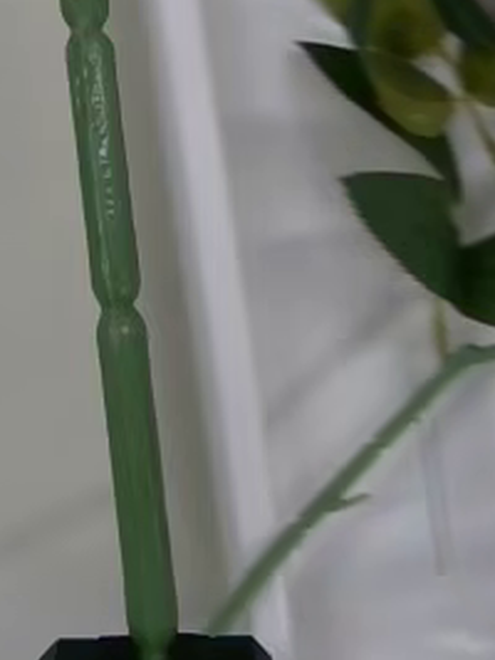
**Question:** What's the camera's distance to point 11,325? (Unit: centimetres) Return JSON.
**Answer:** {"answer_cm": 34.3}

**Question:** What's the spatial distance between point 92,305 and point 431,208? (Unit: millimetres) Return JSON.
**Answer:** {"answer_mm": 121}

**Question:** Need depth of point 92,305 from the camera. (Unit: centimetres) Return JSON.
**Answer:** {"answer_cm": 34.3}

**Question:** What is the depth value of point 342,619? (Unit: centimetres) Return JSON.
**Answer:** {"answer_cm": 36.0}

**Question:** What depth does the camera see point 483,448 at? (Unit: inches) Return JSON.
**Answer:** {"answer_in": 13.9}

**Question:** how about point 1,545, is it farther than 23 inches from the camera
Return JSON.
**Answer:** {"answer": false}

